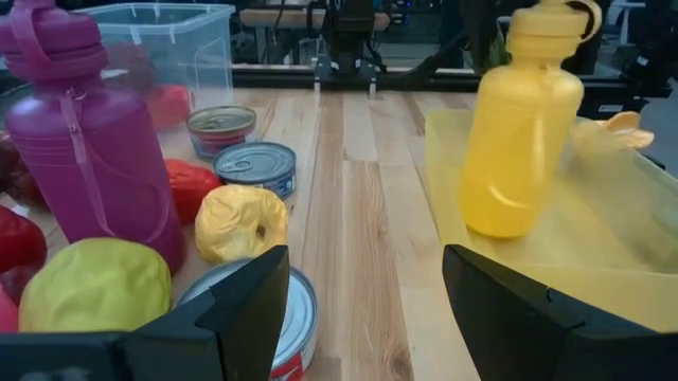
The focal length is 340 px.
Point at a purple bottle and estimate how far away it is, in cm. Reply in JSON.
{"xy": [81, 131], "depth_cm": 18.5}
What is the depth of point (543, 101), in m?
0.232
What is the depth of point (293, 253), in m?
0.291
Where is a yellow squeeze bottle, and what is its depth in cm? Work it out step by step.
Location: (531, 94)
Endpoints: (476, 102), (571, 125)
Size in the image = sqrt((571 - 476)^2 + (125 - 102)^2) = 98 px
Physical size: about 6.8 cm
Distance = focal length * physical size / size in the image = 340 * 6.8 / 98 = 23.6 cm
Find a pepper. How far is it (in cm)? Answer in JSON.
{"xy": [22, 238], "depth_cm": 23.9}
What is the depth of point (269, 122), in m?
0.528
